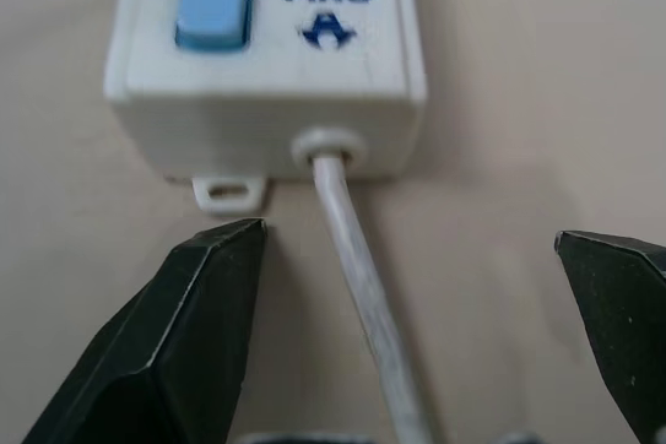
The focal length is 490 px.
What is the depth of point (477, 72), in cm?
13.0
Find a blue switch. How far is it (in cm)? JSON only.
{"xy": [214, 6], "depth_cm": 8.9}
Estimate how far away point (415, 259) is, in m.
0.108
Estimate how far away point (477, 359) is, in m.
0.101
